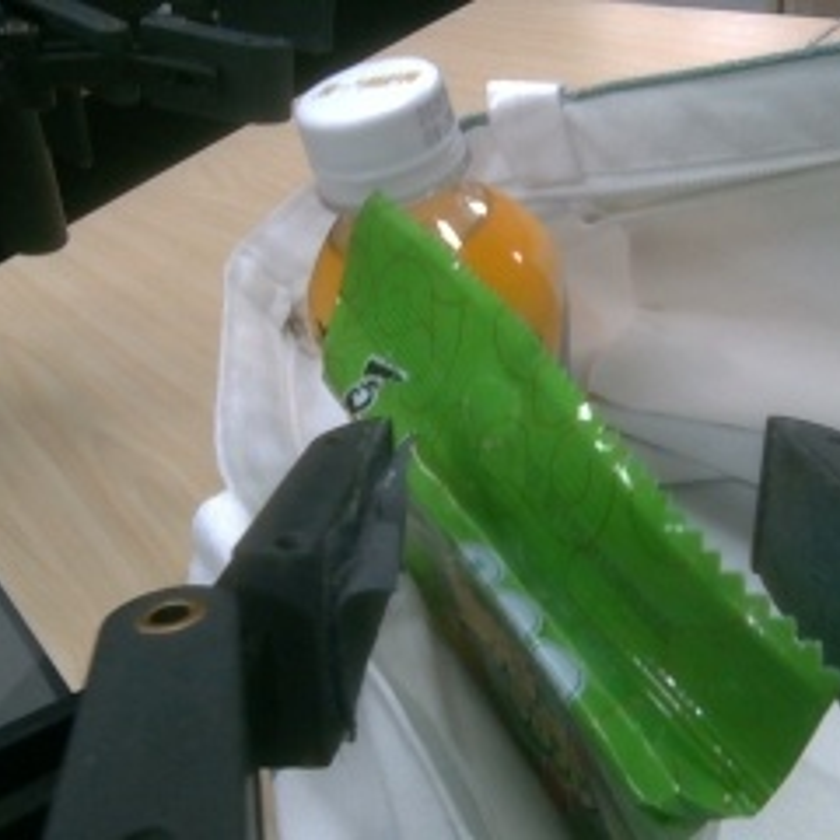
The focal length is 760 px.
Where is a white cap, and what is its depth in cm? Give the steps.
Location: (372, 117)
Endpoints: (310, 157), (449, 110)
Size in pixels = sqrt((449 - 310)^2 + (157 - 110)^2) = 147 px
True size ≈ 2.8 cm
Distance = focal length * true size / size in pixels = 760 * 2.8 / 147 = 14.5 cm
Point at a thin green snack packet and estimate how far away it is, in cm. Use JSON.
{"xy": [663, 691], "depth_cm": 7.7}
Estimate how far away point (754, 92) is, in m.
0.18
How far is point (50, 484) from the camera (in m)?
0.34
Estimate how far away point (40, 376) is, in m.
0.41
